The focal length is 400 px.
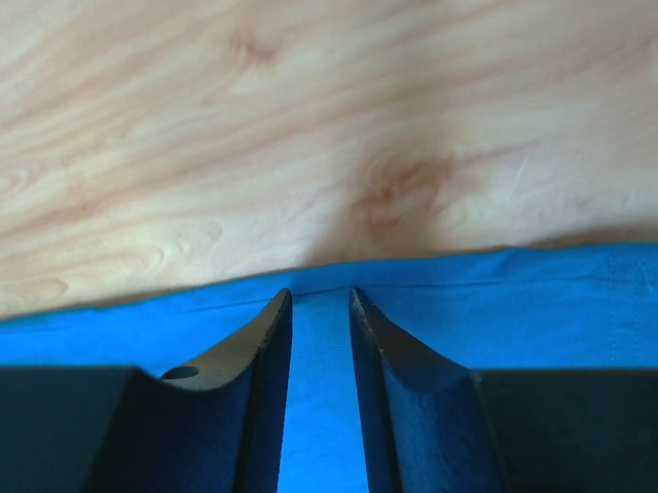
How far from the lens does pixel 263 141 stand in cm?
14.0

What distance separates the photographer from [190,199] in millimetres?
156

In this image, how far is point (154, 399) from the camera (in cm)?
3.7

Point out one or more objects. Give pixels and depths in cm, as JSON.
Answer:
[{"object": "flat hem", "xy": [514, 298], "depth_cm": 13.8}]

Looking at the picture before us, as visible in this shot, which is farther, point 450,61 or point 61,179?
point 61,179

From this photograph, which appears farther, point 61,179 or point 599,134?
point 61,179

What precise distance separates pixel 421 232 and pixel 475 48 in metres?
0.06

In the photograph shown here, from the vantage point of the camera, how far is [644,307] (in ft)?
0.41

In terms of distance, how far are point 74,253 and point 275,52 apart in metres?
0.13

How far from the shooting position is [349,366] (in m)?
0.17

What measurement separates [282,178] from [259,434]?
0.299 ft

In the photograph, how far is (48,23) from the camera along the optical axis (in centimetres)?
14.6

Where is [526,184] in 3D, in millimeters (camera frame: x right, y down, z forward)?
(62, -19, 122)

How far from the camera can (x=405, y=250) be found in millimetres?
139

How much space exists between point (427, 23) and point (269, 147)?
0.206 feet

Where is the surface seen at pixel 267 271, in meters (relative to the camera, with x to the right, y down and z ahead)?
(-0.022, 0.011, 0.157)

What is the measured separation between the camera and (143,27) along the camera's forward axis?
137mm

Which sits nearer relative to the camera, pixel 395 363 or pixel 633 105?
pixel 395 363
